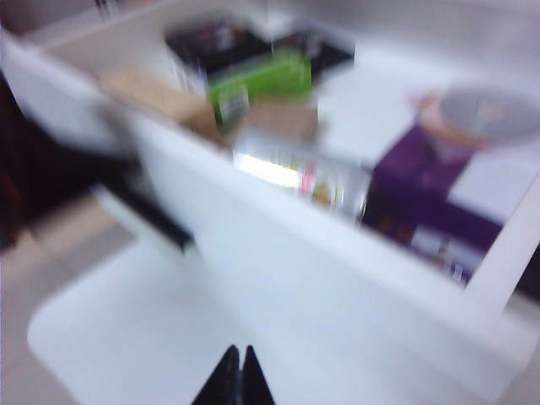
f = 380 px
Of the table at <152, 337> and the can at <299, 174>, the one nearer the lens is the can.
The z-distance from the camera to point <348, 99> is 52.5 cm.
As far as I can tell, the purple box at <430, 202> is 34.3 cm from the camera.
The 3D distance between the purple box at <430, 202> and the table at <152, 337> comes to 36.6 cm.
From the viewpoint of this photo, point <519, 208> is 21.7 cm away.
Comparing point <400, 209> with the green box at <257, 88>, the object at greater depth is the green box at <257, 88>.
